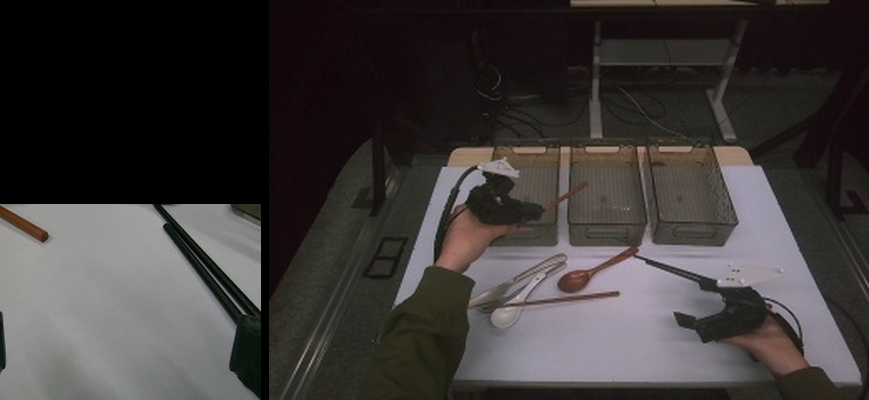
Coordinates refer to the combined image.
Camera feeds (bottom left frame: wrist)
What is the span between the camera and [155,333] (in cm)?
13.8

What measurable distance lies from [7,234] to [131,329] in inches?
5.26

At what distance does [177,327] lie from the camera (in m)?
0.139

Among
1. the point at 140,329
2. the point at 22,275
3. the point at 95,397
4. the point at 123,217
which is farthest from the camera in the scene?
the point at 123,217

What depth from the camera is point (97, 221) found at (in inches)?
7.64

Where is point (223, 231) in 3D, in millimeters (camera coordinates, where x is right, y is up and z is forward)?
(63, 48, 183)

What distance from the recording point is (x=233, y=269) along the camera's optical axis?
0.534 ft

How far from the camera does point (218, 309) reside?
14.6cm

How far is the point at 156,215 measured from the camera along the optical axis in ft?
0.638

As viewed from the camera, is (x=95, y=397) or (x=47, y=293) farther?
(x=47, y=293)

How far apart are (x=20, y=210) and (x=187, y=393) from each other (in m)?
0.197

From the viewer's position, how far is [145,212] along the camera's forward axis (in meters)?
0.198

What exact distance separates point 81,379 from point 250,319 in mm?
80

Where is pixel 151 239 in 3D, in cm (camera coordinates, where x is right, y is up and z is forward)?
(1.4, 4.4, 17.9)

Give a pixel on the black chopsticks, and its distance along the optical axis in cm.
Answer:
[205, 271], 16.0 cm

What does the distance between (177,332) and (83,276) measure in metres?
0.069

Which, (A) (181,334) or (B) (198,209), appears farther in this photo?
(B) (198,209)

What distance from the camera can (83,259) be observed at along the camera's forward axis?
0.171m
